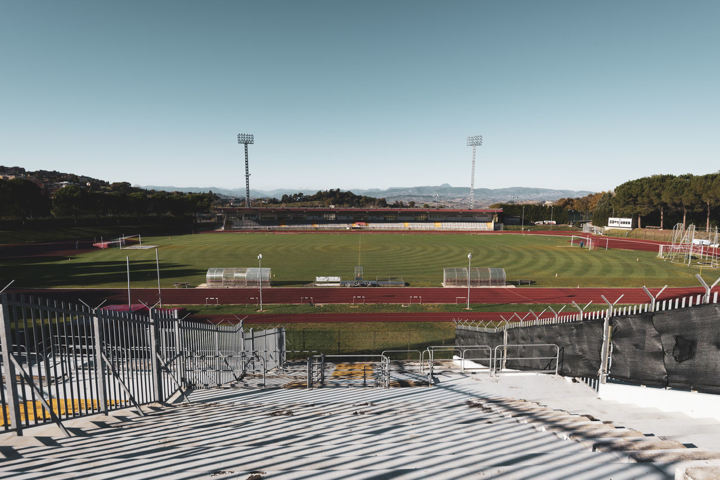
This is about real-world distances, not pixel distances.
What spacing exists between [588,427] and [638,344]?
278 centimetres

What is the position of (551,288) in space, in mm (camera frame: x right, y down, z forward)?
(19555, 4996, 33969)

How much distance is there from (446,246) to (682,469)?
57623 mm

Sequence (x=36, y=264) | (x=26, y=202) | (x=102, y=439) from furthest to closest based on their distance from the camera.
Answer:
(x=26, y=202), (x=36, y=264), (x=102, y=439)

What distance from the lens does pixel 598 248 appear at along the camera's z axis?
5891 cm

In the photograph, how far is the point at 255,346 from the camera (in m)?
16.0

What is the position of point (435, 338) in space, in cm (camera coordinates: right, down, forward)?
(459, 598, 2020)

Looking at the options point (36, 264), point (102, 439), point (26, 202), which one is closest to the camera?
point (102, 439)

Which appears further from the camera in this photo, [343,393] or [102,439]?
[343,393]

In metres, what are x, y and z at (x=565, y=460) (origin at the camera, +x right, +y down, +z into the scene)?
(2.58, 2.76, 4.18)

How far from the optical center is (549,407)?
7219 mm

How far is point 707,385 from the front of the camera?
18.7ft

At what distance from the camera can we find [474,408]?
7273mm

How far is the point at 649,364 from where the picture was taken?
22.0 feet

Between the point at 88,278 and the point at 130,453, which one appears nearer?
the point at 130,453

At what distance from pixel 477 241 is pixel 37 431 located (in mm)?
70037

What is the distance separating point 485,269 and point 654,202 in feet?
227

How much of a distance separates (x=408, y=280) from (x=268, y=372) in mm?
25252

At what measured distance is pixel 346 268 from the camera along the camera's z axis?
42.7 m

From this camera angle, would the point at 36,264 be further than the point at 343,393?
Yes

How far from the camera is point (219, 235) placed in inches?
3098

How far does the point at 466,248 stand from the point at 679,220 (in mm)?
61943

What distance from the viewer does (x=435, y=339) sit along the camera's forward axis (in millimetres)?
20062
